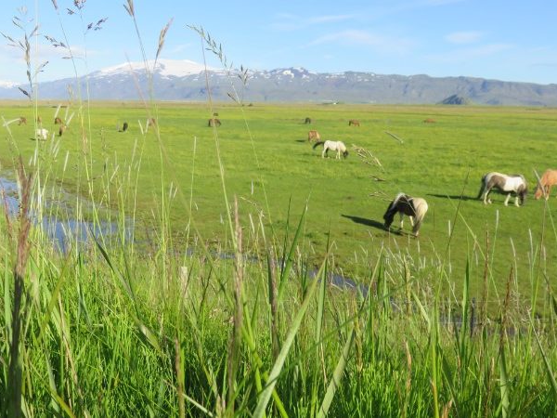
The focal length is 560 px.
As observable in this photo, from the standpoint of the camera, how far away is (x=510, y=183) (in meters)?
19.3

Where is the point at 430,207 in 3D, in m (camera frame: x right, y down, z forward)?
(4.96, -0.05, 18.76)

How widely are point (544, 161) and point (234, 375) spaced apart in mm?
34095

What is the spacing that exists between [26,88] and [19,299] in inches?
72.8

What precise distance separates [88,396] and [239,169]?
81.6 ft

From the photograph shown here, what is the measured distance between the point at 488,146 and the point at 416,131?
49.6 ft

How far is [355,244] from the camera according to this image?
14.4 metres

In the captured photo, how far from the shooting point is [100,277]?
2.45 meters

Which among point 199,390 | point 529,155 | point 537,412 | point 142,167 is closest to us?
point 537,412

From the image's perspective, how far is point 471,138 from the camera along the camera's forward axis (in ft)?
151

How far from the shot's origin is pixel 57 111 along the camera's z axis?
2506mm

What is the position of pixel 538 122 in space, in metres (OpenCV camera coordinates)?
(34.78, -11.62, 77.32)

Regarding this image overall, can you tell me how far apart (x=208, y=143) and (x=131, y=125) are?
1543 centimetres

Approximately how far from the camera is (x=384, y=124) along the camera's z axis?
2682 inches

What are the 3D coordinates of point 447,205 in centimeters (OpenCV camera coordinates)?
(573, -11, 1944)

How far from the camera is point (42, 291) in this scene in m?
1.78

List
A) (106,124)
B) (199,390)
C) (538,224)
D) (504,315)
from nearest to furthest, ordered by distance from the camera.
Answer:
(504,315), (199,390), (538,224), (106,124)

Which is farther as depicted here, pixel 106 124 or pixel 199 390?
pixel 106 124

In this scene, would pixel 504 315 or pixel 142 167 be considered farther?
pixel 142 167

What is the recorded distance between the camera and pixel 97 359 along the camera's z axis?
1.60 metres

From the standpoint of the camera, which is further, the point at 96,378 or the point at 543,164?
the point at 543,164

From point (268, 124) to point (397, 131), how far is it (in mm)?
13112

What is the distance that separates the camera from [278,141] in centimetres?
4030
